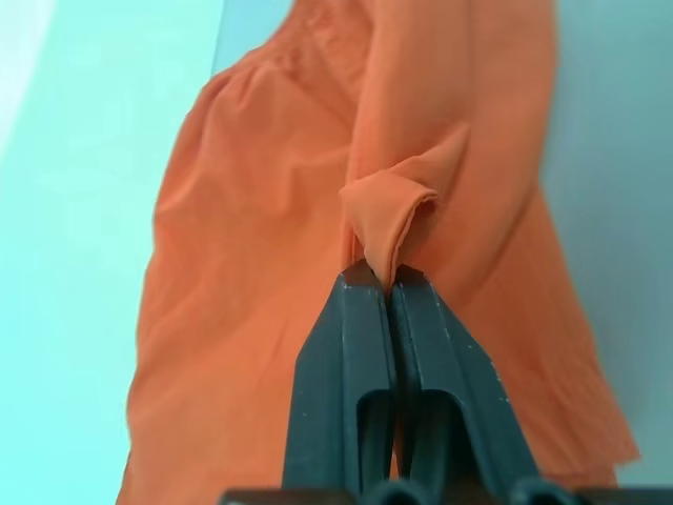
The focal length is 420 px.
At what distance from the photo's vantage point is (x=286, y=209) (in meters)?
0.213

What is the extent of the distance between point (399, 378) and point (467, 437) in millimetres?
14

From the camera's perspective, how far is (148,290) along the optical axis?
9.13 inches

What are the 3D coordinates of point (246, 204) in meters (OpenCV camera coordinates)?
(-0.047, -0.025, 0.224)

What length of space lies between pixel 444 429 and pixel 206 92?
24.7cm

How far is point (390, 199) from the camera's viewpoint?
0.083m

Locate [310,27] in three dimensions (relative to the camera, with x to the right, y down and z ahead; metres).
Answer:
(-0.013, -0.123, 0.229)

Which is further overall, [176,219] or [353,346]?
[176,219]

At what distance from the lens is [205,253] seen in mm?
225

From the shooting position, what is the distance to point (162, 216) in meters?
0.234

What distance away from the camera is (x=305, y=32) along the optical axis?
231 mm

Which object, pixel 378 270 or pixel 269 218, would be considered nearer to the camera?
pixel 378 270

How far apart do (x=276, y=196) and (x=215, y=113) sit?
0.220 ft

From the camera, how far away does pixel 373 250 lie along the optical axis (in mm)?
81

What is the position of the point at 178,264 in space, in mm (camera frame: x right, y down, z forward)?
(-85, 7, 227)

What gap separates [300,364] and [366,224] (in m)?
0.032

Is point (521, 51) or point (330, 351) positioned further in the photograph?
point (521, 51)

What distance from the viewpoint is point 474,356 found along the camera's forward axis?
0.219ft

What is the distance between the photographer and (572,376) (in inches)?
5.63

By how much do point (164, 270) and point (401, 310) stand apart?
18.8cm
